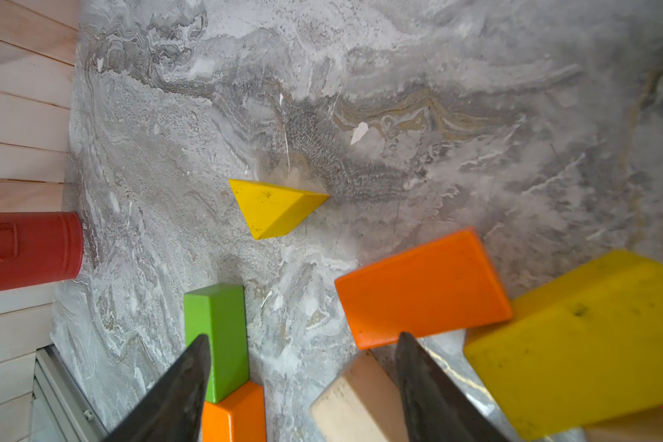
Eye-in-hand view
For a straight-on approach to the tan block at <353, 401>, what lateral and vertical repositioning does the gripper need first? [millimeters] A rough figure will do.
20mm to the right; 41mm down
lateral delta fingertips to the big yellow block at <590, 342>
[millimeters] A rough figure will do.
83mm to the right
In this wrist-cam shot, is the orange block at <423, 287> on the left or the right side of the fingers?
right
Looking at the gripper, is the yellow wedge off to its left or its right?
left
How far forward must the end effector still travel before its fingertips draw even with the orange block at <423, 287>? [millimeters] A rough figure will do.
approx. 16mm
Is it an upward or downward move in the gripper's image to point at the yellow wedge?
up
